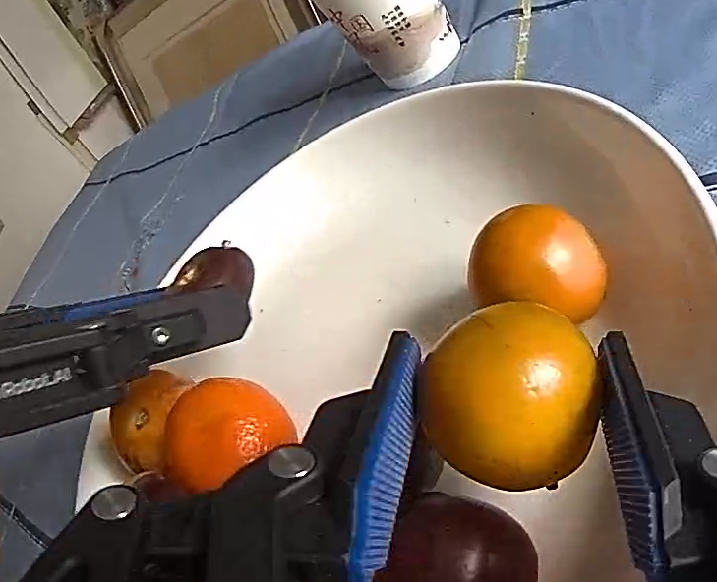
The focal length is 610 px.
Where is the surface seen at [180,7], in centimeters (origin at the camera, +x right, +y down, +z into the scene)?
(-44.7, -62.7, 126.6)

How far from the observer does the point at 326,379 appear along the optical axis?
0.749 feet

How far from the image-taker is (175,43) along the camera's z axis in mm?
1331

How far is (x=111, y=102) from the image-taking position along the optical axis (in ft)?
5.022

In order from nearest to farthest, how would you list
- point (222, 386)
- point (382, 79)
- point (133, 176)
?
1. point (222, 386)
2. point (382, 79)
3. point (133, 176)

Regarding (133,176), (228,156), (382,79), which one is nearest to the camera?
(382,79)

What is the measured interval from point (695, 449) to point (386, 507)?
47mm

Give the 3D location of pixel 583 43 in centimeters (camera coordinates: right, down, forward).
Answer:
(10.8, -12.2, 26.5)

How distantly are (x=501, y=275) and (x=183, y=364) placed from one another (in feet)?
0.548

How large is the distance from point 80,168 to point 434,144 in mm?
1461

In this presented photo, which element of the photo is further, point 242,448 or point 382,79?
point 382,79

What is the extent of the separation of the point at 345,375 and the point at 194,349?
60mm

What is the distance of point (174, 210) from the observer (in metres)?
0.441

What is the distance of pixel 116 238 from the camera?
486 millimetres

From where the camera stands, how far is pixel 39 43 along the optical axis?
134.1 centimetres

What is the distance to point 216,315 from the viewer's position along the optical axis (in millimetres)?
196

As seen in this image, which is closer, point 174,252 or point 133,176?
point 174,252

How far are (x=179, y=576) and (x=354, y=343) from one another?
0.155m

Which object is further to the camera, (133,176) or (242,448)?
(133,176)

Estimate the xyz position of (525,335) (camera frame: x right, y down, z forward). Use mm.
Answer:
(30, 8, 108)

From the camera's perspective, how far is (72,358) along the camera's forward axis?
134 mm

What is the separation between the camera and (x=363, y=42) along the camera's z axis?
319 millimetres

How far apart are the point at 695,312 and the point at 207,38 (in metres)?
1.365
